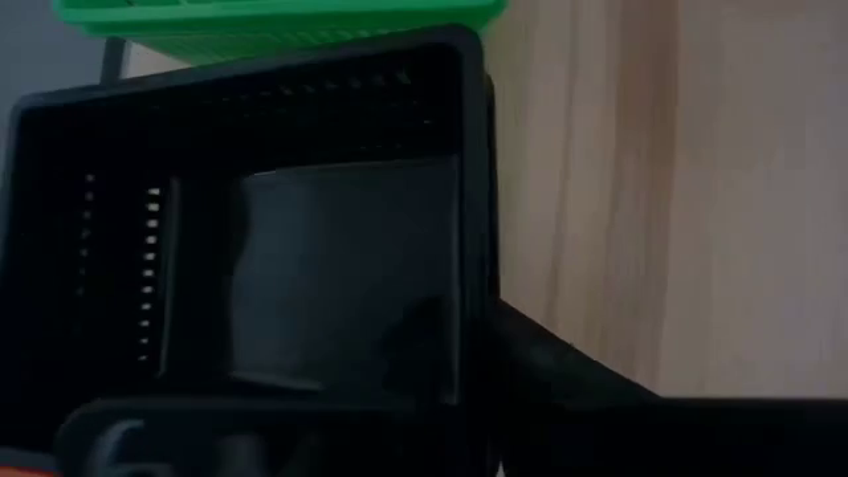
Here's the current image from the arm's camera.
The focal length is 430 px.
In the end effector frame, the vertical misalignment between the approach axis and the green basket at pixel column 202, row 31 is 3.1 inches up.
The lateral correction needed for the green basket at pixel column 202, row 31 is to the left.
For the arm to point straight at the black basket at pixel column 163, row 159, its up/down shift in the gripper's own frame is 0.9 inches up.
With respect to the fingers, the black basket at pixel column 163, row 159 is located on the left.
Measured along the approach axis, the fingertips are short of the black basket at pixel column 163, row 159 by 4.5 inches.
